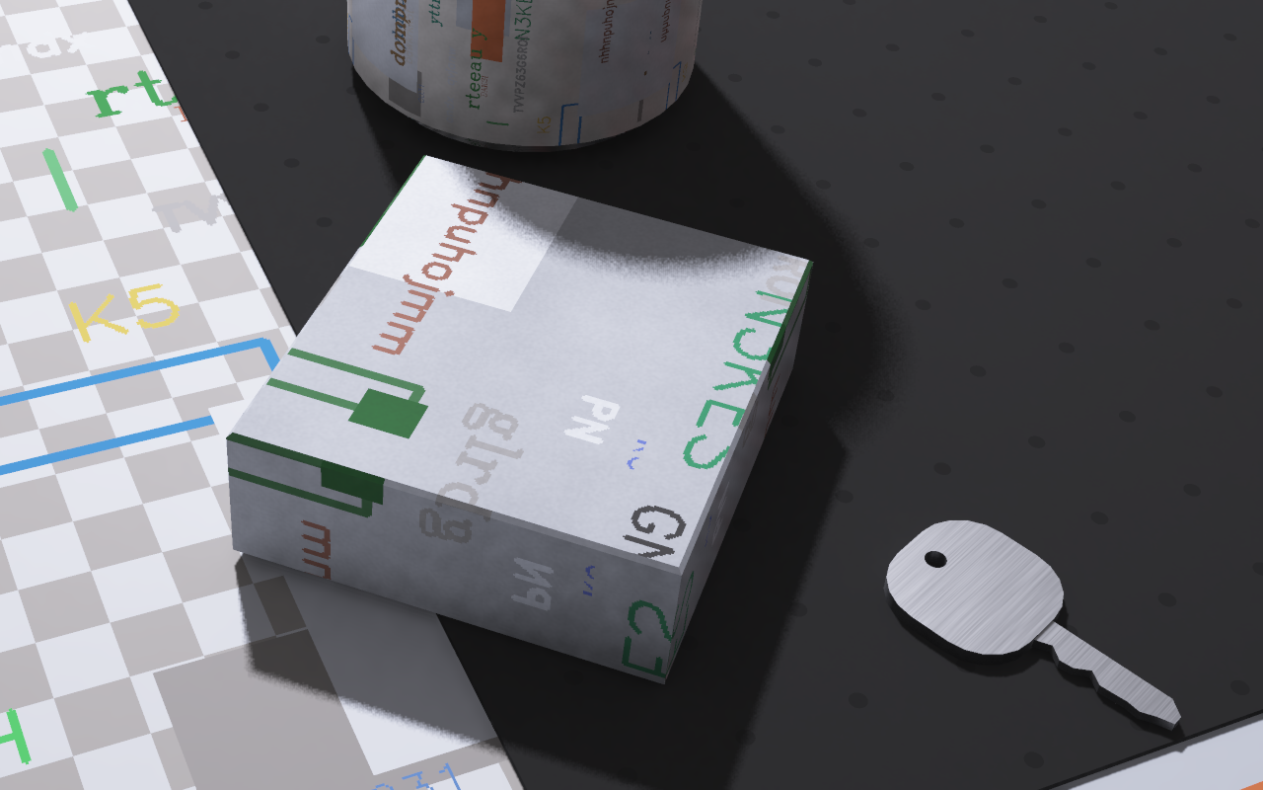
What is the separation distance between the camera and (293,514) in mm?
336

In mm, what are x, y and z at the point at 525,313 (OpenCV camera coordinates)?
(-19, -14, 357)

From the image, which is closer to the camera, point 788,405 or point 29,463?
point 29,463

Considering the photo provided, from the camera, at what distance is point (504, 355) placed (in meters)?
0.35

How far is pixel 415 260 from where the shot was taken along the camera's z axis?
365mm

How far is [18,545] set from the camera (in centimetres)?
34.6

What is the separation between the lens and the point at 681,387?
1.137ft

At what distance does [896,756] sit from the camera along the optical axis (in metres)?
0.33

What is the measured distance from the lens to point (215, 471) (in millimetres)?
363

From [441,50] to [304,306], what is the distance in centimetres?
6.3

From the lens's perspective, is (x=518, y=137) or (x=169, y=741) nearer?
(x=169, y=741)

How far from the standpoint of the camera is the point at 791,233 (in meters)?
0.43

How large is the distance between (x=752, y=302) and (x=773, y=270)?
0.01 meters

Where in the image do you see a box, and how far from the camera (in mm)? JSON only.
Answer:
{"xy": [523, 415], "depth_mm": 338}

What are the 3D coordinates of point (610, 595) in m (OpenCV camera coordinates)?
(-0.003, 0.032, 0.325)

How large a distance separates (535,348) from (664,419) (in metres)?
0.03

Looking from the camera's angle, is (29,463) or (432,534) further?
(29,463)

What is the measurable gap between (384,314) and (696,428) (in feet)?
0.19
